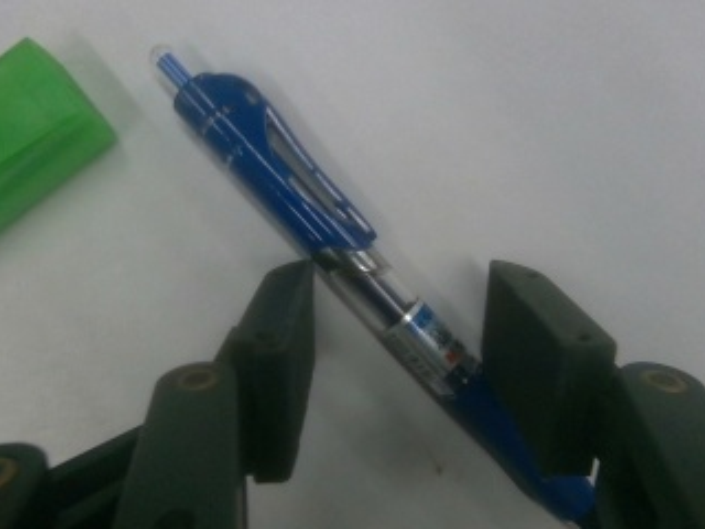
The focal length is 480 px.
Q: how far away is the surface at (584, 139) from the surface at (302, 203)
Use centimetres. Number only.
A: 6.8
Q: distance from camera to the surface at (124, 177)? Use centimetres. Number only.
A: 10.9
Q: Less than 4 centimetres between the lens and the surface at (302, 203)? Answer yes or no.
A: No
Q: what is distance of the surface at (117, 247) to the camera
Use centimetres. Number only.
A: 10.9
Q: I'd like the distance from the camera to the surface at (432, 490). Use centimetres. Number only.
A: 11.2
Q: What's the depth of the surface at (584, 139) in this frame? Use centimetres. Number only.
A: 11.2
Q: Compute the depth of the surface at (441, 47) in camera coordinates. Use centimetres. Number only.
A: 11.1
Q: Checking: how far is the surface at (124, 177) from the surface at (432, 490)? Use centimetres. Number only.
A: 10.2
